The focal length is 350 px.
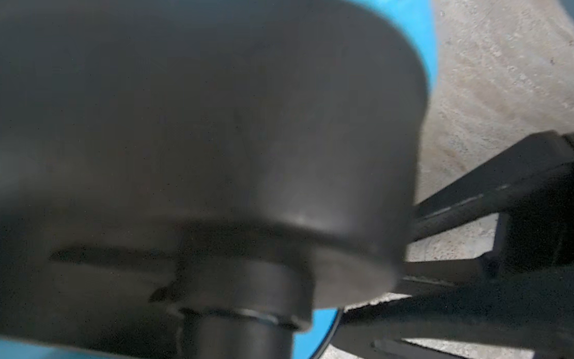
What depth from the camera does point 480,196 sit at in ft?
0.44

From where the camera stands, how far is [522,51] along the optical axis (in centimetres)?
34.7

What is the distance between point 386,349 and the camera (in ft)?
0.43

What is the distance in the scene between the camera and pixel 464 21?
0.35m

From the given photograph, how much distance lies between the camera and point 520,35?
0.35 meters

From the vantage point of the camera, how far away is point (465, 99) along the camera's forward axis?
1.061 feet

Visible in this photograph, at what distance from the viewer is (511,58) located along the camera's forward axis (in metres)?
0.34

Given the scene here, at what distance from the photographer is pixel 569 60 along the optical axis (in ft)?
1.14
